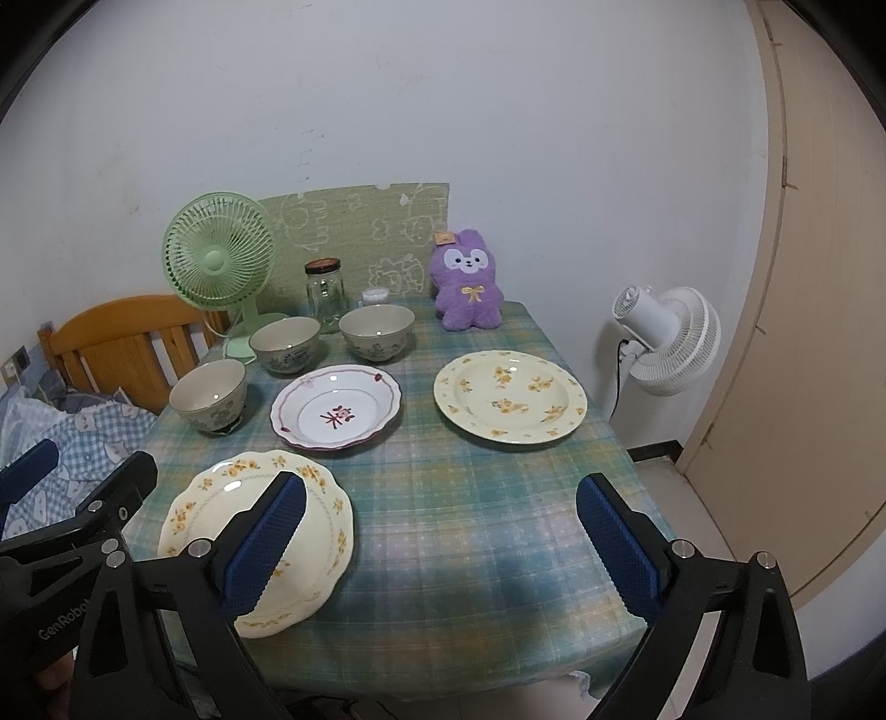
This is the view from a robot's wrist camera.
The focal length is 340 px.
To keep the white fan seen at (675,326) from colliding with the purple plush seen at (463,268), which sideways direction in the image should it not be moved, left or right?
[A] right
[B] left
[B]
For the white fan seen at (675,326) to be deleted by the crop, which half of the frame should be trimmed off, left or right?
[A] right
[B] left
[A]
